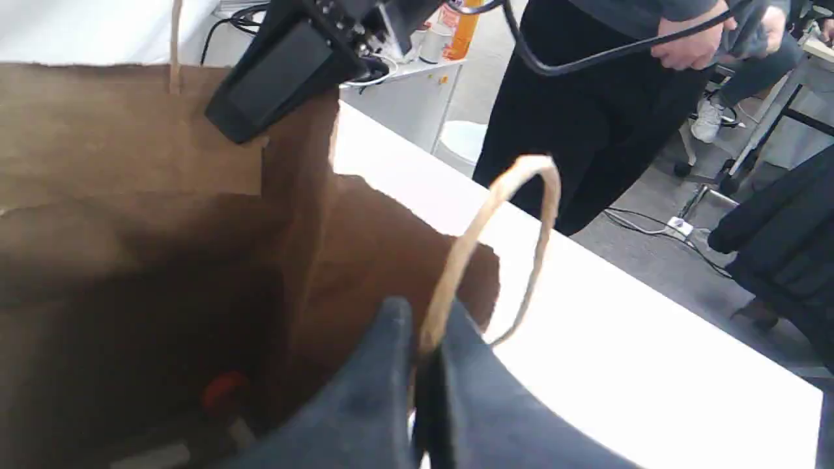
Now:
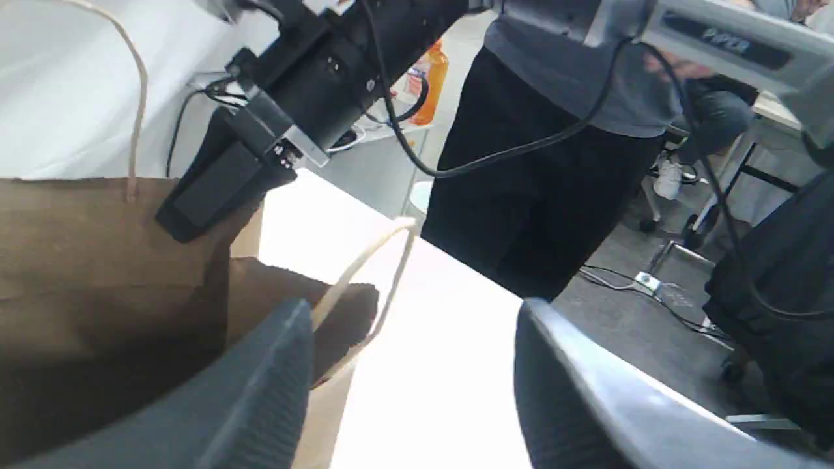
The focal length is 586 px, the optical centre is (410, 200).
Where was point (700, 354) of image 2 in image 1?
[734, 301]
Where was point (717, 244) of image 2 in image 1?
[752, 189]
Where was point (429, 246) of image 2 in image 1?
[473, 183]
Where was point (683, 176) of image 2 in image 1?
[722, 118]
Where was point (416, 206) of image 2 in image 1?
[447, 146]
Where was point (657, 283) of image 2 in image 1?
[690, 228]
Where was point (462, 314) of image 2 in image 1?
[511, 254]
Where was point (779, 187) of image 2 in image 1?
[822, 132]
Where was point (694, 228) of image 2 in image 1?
[731, 173]
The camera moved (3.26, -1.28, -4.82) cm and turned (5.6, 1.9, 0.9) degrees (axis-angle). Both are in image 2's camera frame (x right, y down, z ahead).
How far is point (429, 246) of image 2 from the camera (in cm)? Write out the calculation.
Same point in image 1: (473, 183)
Lens distortion: small
Without the rotation = (473, 183) rotated by (-5.6, -1.9, -0.9) degrees = (454, 239)
Shift in x = 454 - 429 = 25 px
Pixels from centre = 454 - 410 = 44 px
Depth = (focal length · move right - pixels from centre · move ahead) / shift = (586 · 3.26 - 44 · (-4.82)) / 25 = (1910.36 - (-212.08)) / 25 = 2122.44 / 25 = 84.9 cm
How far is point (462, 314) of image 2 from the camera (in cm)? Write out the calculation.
Same point in image 1: (511, 254)
Lens distortion: small
Without the rotation = (511, 254) rotated by (-5.6, -1.9, -0.9) degrees = (494, 311)
Shift in x = 494 - 462 = 32 px
Pixels from centre = 494 - 410 = 84 px
Depth = (focal length · move right - pixels from centre · move ahead) / shift = (586 · 3.26 - 84 · (-4.82)) / 32 = (1910.36 - (-404.88)) / 32 = 2315.24 / 32 = 72.4 cm
